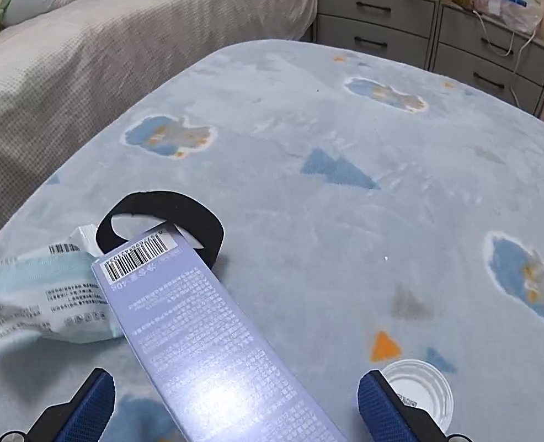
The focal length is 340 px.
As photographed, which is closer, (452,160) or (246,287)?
(246,287)

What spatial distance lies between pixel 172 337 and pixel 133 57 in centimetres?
57.1

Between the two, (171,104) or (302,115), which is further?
(171,104)

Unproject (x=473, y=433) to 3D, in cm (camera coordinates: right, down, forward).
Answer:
(9.8, 9.2, 11.4)

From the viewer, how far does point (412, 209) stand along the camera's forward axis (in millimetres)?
207

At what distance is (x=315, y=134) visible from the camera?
0.261 metres

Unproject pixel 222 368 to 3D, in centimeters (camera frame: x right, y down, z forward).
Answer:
(-1.7, 5.0, 10.6)

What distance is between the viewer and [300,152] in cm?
24.6

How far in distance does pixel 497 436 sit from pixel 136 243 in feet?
0.639

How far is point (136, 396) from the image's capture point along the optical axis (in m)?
0.129

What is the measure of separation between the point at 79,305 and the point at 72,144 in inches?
16.72

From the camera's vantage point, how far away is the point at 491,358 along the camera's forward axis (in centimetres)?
13.9

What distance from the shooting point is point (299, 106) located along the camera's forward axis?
0.293 metres

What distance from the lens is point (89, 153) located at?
26.0cm

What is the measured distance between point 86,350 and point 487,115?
0.420 m

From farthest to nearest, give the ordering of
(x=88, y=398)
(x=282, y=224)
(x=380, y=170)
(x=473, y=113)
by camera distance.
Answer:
(x=473, y=113) → (x=380, y=170) → (x=282, y=224) → (x=88, y=398)

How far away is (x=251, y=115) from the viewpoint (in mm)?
284

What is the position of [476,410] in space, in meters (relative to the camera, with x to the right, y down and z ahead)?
(0.101, 0.083, 0.122)

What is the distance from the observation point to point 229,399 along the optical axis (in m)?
0.099

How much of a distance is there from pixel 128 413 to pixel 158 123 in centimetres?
23.8

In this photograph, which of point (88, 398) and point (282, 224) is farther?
point (282, 224)

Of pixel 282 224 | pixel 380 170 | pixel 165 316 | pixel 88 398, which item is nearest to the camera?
pixel 88 398

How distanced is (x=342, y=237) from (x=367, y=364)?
0.246ft
